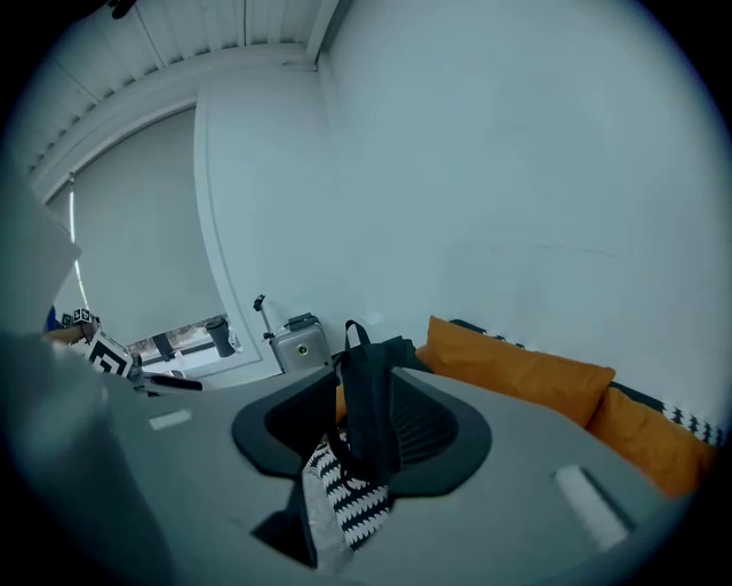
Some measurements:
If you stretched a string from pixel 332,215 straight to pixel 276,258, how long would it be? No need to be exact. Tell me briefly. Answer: Roughly 52 cm in a straight line.
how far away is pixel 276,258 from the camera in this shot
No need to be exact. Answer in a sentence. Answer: It's roughly 114 cm from the lens.
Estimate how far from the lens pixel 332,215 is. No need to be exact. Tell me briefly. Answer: Estimated at 124 cm.
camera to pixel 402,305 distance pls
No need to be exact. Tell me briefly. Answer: Around 103 cm.
